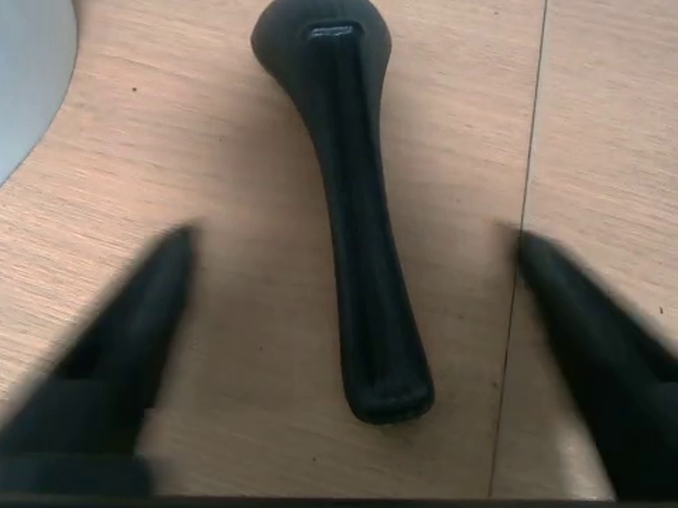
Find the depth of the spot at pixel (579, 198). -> Around 15 cm
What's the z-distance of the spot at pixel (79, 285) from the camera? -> Around 14 cm
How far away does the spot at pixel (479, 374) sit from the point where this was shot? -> Around 13 cm
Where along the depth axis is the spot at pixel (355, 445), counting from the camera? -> Around 13 cm
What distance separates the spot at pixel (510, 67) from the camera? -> Around 16 cm
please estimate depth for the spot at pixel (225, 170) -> Around 15 cm
